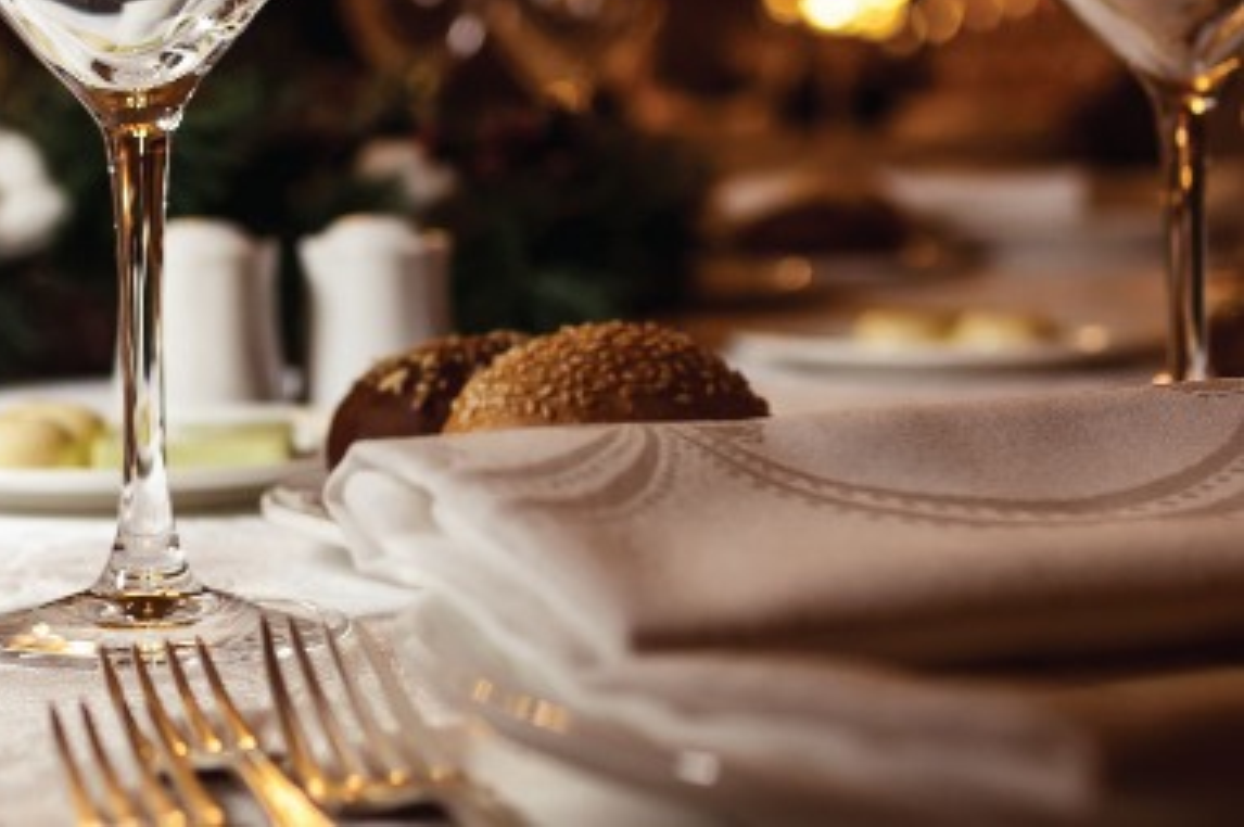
What's the distance from my viewpoint to the sesame seed bread roll at (x=604, y=382)? [mm] Digits only. Answer: 918
